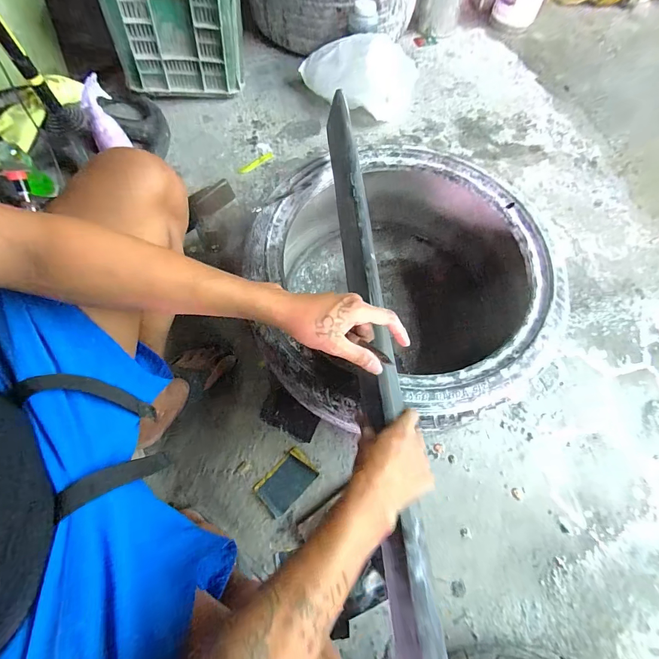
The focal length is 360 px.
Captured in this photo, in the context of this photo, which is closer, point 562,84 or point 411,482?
point 411,482

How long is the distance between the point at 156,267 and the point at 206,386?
1.348ft

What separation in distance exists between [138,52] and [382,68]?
667 mm

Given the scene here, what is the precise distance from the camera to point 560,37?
1.31 m

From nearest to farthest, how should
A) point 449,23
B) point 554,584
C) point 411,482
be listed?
point 411,482, point 554,584, point 449,23

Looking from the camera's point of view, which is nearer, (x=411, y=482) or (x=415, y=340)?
(x=411, y=482)

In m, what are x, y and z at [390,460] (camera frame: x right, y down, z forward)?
(0.063, 0.137, 0.373)

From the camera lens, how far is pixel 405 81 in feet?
3.58

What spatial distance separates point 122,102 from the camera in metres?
1.07

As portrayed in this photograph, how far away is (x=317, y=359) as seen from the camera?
1.823 feet

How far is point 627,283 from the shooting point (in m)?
0.89

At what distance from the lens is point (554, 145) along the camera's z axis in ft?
3.56

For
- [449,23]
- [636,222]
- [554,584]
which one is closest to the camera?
[554,584]

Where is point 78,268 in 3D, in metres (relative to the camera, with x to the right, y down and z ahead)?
(-0.233, -0.056, 0.331)

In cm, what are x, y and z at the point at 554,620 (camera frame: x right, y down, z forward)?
(38.5, 49.9, 61.2)

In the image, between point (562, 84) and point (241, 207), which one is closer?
point (241, 207)

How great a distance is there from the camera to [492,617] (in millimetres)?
614

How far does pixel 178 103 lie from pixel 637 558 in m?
1.56

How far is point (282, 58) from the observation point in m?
1.22

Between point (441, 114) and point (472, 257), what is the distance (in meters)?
0.58

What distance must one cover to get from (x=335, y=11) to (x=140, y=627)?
1448 mm

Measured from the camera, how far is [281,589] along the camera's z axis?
0.936ft

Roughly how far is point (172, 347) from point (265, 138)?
27.99 inches
